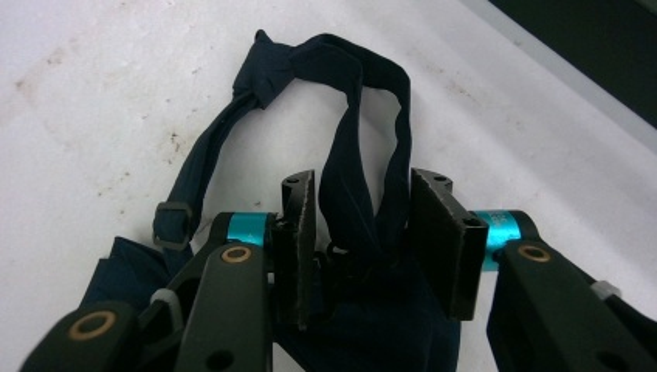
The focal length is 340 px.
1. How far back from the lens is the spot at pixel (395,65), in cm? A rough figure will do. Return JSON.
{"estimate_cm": 10}
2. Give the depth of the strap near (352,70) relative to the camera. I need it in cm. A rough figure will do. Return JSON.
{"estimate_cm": 10}
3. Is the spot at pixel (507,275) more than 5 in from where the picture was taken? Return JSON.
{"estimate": false}
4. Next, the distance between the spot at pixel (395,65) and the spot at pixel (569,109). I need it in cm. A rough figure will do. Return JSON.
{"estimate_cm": 7}
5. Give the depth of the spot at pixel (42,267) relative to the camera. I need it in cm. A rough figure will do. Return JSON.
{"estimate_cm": 12}
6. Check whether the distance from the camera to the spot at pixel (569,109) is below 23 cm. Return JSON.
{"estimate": true}
